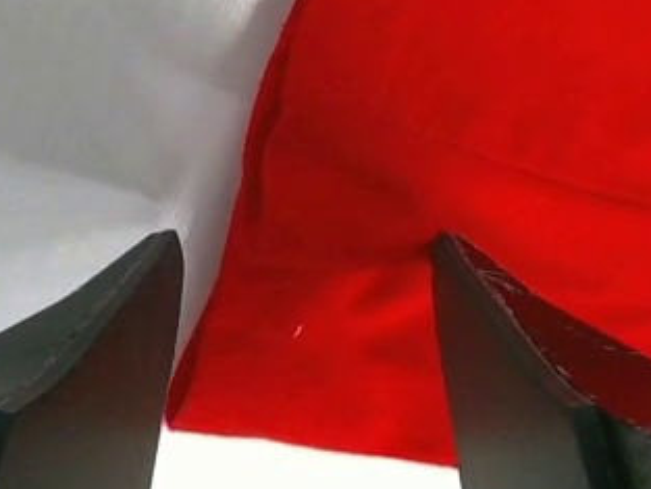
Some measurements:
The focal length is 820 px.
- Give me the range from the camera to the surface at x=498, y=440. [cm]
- 9.8 cm, roughly.
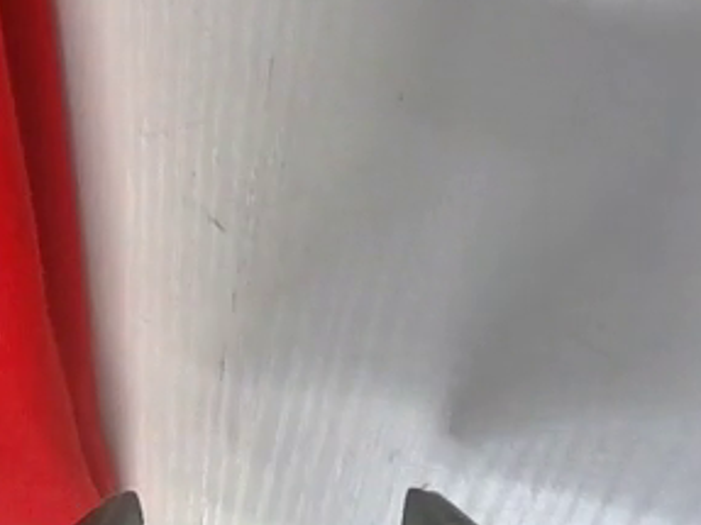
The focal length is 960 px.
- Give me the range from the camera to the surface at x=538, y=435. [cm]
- 15.3 cm, roughly.
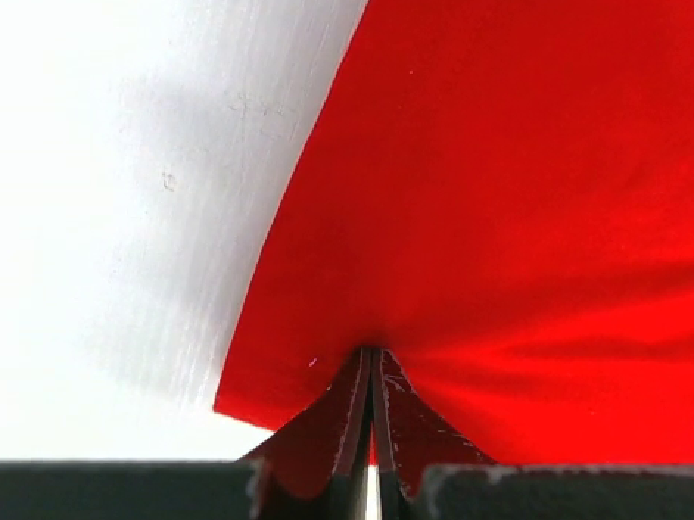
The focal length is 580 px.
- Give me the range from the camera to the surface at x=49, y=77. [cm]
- 12.5 cm, roughly.
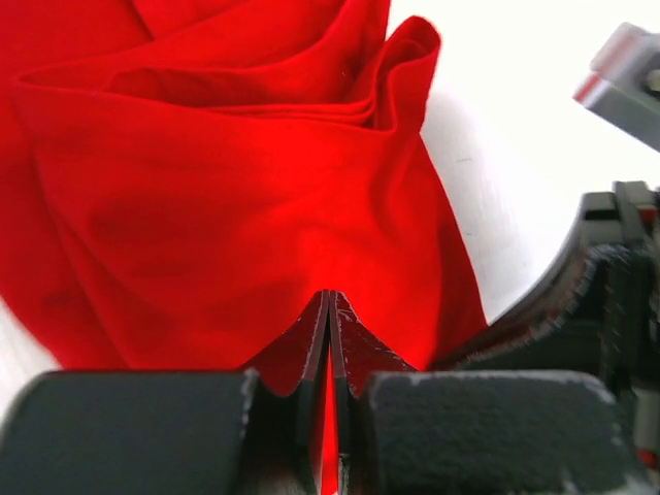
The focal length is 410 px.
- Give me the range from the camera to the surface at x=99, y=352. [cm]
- 15.7 cm, roughly.
